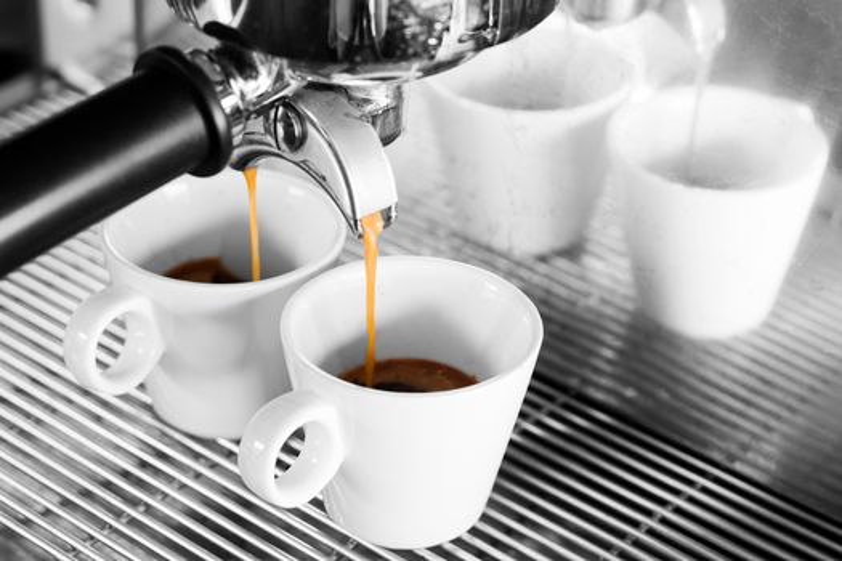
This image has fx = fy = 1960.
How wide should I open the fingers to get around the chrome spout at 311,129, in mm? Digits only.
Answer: 20
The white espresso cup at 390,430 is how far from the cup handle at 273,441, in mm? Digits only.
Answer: 29
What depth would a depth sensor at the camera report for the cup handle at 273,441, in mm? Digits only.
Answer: 477
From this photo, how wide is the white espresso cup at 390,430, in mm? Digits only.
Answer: 67
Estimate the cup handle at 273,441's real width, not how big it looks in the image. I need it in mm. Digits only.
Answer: 25
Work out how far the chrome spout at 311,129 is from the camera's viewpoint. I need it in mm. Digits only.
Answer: 450
